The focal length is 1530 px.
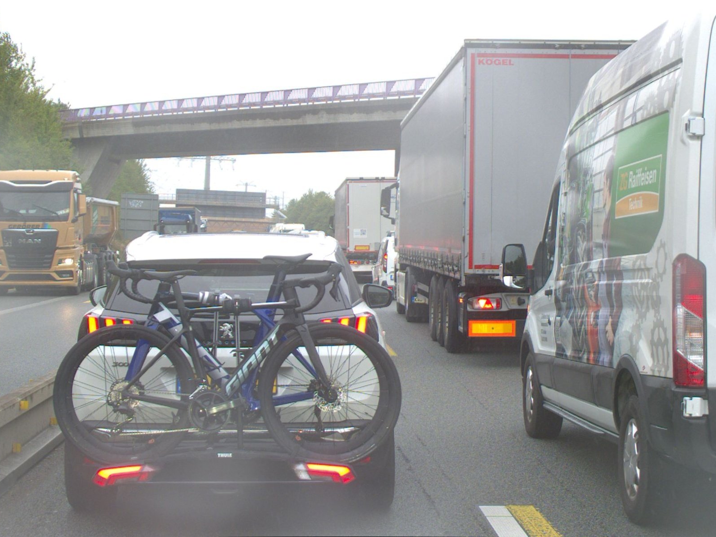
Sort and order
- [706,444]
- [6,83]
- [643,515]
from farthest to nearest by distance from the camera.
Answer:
[6,83] → [643,515] → [706,444]

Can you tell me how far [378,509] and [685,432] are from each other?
57.9 inches

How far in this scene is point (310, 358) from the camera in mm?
7531

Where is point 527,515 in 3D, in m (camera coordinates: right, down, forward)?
(0.95, 1.38, 8.66)

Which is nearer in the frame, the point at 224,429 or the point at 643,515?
the point at 224,429

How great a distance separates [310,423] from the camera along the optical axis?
7.66 m

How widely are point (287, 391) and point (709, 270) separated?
2.17 m

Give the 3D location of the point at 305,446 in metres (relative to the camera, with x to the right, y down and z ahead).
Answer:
(-0.25, 0.83, 7.18)

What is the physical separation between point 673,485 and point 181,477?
2.30 meters

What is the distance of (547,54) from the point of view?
18.4 metres

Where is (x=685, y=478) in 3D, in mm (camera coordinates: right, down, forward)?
(1521, 968, 7151)

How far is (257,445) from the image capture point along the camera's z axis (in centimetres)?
744

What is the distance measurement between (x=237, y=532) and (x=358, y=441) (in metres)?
0.70

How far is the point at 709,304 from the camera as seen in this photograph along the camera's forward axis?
7158mm

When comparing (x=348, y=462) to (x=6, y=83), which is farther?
(x=6, y=83)

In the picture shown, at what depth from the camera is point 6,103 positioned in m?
67.0

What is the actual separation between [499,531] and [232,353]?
5.75 ft

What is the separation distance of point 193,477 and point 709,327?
2499 millimetres

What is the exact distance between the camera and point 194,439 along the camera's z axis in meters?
7.12

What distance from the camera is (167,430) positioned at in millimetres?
7748

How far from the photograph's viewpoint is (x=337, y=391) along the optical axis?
725 cm

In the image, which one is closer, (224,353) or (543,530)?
(224,353)

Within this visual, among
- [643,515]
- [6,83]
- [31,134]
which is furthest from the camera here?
[31,134]
